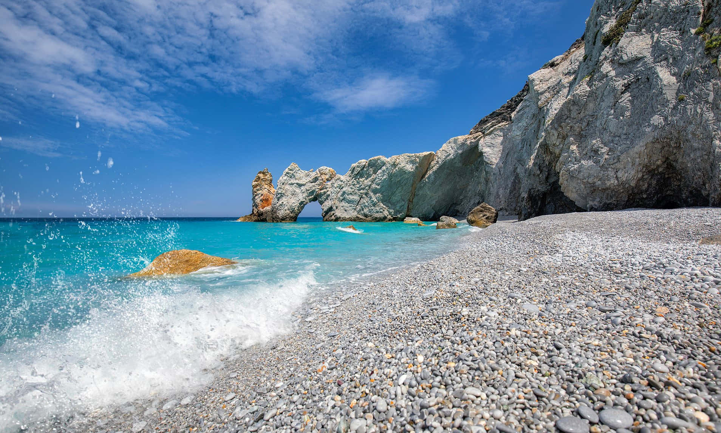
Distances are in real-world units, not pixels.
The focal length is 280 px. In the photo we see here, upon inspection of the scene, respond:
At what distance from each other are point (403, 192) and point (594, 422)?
172 feet

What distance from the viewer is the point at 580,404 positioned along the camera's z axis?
93.3 inches

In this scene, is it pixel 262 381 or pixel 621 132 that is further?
pixel 621 132

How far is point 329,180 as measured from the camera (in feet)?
214

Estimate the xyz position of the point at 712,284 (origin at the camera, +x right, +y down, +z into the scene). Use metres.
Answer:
(5.28, 1.02, 4.24)

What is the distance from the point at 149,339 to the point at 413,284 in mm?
5514

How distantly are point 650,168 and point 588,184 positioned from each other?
3003 millimetres

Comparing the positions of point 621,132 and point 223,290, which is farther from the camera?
point 621,132

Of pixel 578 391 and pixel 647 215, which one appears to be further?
pixel 647 215

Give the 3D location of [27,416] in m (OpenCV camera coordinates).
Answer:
(-4.26, 2.56, 3.60)

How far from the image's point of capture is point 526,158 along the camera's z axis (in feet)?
93.7

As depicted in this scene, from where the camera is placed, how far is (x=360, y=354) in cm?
403

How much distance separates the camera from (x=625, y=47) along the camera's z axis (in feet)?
56.9

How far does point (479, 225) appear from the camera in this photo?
28875 mm

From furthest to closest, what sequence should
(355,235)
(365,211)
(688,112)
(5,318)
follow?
(365,211), (355,235), (688,112), (5,318)

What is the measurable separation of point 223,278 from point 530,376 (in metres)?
9.18

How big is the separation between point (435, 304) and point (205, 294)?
6.00 meters

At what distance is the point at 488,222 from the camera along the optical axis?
29047 mm

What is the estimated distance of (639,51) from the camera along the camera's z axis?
54.2ft

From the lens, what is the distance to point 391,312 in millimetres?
5363

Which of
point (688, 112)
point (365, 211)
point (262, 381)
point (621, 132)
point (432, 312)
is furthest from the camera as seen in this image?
point (365, 211)

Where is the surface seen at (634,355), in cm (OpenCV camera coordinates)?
(277, 141, 286)

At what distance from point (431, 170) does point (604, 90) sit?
3146 centimetres
